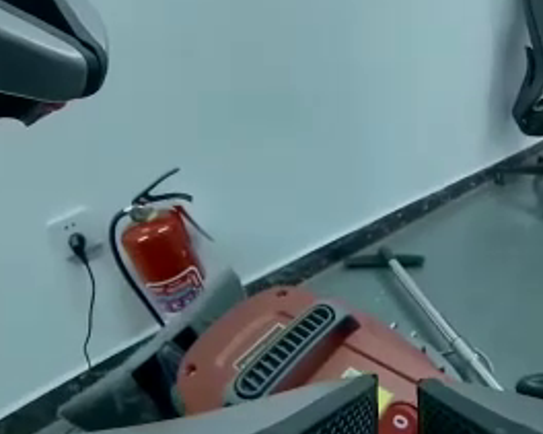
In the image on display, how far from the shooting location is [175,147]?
2.328ft

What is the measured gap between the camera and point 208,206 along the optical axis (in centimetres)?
79.1

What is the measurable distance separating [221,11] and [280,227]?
554 millimetres

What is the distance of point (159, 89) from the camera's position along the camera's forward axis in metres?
0.65

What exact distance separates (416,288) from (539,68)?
1.04 metres

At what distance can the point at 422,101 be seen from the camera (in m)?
0.95

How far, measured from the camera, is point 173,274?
65.7 cm

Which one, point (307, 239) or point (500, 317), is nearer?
point (500, 317)

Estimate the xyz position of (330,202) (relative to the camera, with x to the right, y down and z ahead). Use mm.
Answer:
(174, -44, 945)

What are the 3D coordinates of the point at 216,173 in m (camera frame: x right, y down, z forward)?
(-0.129, -0.100, 0.770)

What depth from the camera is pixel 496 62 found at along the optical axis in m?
1.02

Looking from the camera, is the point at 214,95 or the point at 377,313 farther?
the point at 377,313

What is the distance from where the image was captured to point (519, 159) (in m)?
1.39

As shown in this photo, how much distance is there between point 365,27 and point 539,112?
0.81 metres

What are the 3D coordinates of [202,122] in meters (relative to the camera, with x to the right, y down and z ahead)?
(-0.157, -0.205, 0.712)

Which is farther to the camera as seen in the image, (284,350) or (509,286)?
(509,286)

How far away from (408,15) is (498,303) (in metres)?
0.92

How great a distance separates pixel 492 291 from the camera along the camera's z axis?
2.431 ft

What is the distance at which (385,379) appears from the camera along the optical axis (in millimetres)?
233

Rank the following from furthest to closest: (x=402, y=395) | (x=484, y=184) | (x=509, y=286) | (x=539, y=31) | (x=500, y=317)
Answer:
(x=484, y=184) → (x=539, y=31) → (x=509, y=286) → (x=500, y=317) → (x=402, y=395)

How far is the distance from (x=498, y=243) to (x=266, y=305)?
1.00 metres

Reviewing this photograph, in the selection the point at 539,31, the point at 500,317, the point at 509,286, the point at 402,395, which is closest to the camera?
the point at 402,395

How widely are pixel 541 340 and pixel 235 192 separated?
34.46 inches
